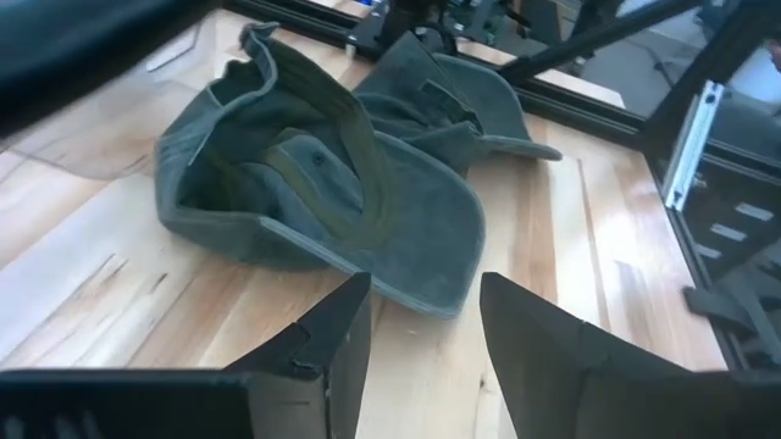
**Would the hand remain short of the upside-down green hat near (316, 183) following a 15 cm forward move along its axis?
[A] Yes
[B] No**
A

**For alignment with the upside-down green hat near (316, 183), what lateral step should the arm take?
[A] 7.1 cm right
[B] 7.1 cm left**
B

